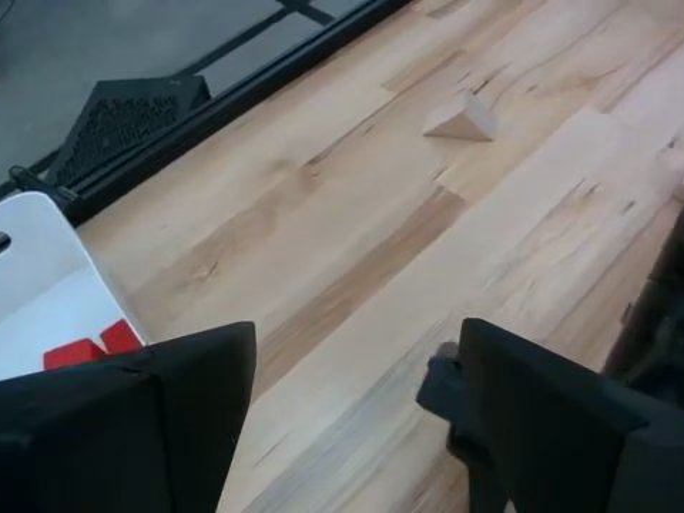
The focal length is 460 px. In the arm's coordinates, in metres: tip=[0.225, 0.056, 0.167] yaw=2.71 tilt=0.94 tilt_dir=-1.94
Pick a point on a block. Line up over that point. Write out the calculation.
Block: pixel (462, 120)
Spot straight below the gripper: (364, 473)
Offset right in the picture: about 0.096 m
Offset up in the picture: about 0.259 m
Picture right, in the arm's axes = (cos(yaw), sin(yaw)) = (cos(2.71), sin(2.71)) = (-0.908, 0.418)
Picture up, in the arm's axes = (-sin(yaw), cos(yaw)) = (-0.418, -0.908)
Move = offset right * picture right + offset up * picture up = 0.096 * (-0.908, 0.418) + 0.259 * (-0.418, -0.908) = (-0.195, -0.195) m
Target = tip + move = (0.225, 0.056) + (-0.195, -0.195) = (0.030, -0.139) m
Distance to move = sqrt((-0.195)^2 + (-0.195)^2) = 0.276 m
Lined up to begin with (within 0.02 m)? 0.276 >= 0.02, so no
